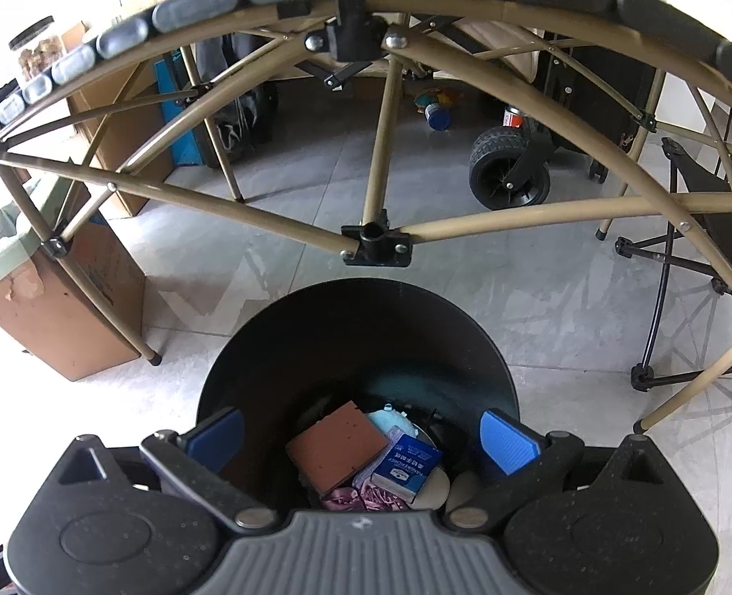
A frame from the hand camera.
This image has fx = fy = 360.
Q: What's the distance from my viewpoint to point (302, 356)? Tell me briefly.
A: 33.1 cm.
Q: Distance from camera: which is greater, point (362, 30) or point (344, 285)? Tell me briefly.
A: Point (344, 285).
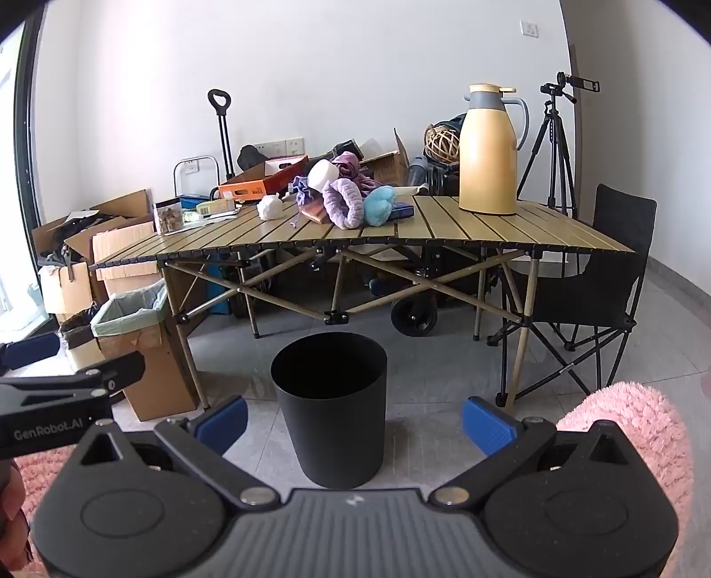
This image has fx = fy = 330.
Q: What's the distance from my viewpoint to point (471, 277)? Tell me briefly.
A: 122.9 cm.
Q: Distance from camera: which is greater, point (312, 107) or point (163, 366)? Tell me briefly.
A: Point (312, 107).
